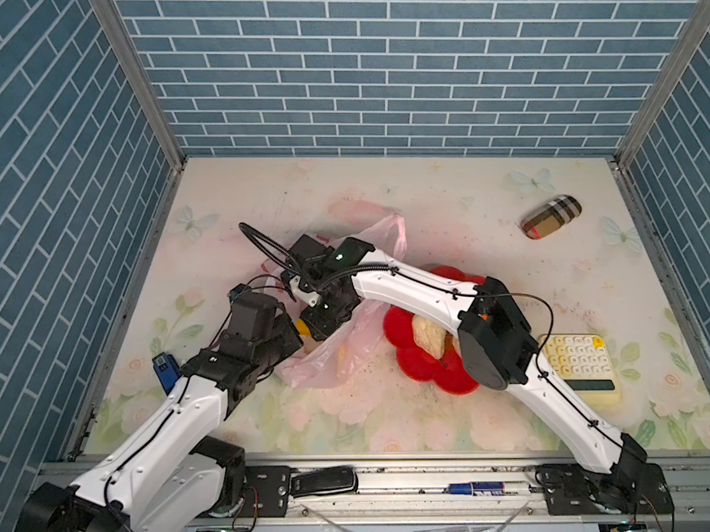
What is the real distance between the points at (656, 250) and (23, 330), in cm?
127.9
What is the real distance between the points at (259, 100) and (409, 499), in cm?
88.2
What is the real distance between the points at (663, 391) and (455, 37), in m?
0.803
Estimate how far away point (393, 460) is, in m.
0.795
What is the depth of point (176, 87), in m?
1.105
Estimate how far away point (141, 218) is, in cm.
110.8
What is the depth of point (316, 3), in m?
0.943
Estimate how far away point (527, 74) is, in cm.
107.2
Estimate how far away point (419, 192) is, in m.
1.166
